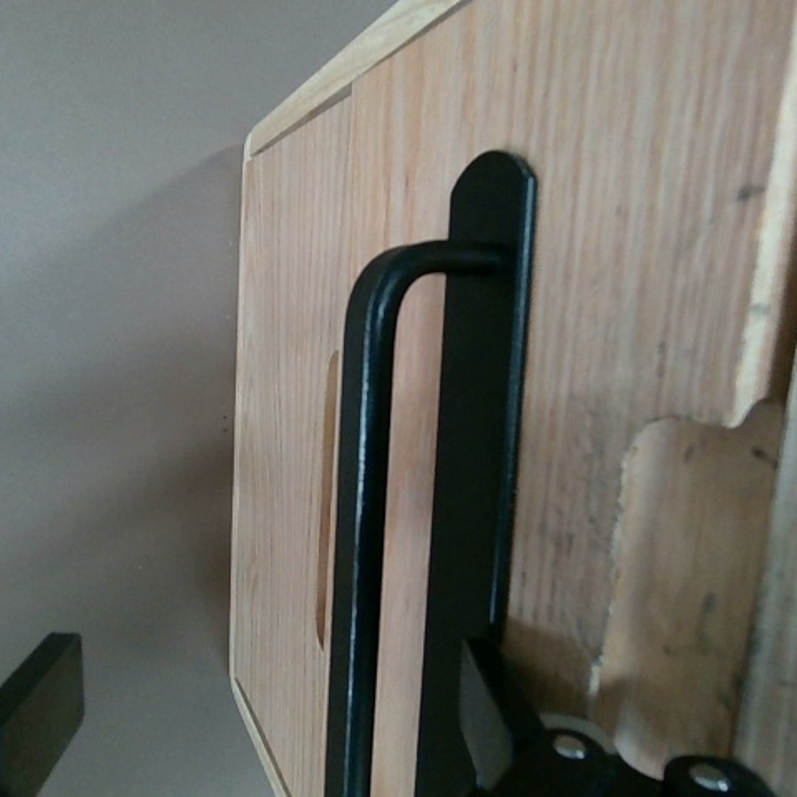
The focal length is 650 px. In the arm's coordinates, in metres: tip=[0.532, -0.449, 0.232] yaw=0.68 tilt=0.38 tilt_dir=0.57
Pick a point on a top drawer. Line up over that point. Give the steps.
Top drawer: pixel (611, 248)
Spot straight below the gripper: (145, 424)
Offset right in the picture ~ 0.049 m
Offset up in the picture ~ 0.089 m
Picture right, in the arm's axes = (cos(yaw), sin(yaw)) = (cos(0.68), sin(0.68)) = (0.778, 0.629)
Picture up, in the arm's axes = (-sin(yaw), cos(yaw)) = (-0.629, 0.778)
Move = offset right * picture right + offset up * picture up = 0.049 * (0.778, 0.629) + 0.089 * (-0.629, 0.778) = (-0.018, 0.100) m
New position = tip + move = (0.532, -0.449) + (-0.018, 0.100) = (0.514, -0.349) m
Distance to move = sqrt((-0.018)**2 + 0.100**2) = 0.102 m
Lined up before the move (within 0.02 m)? 0.102 >= 0.02, so no
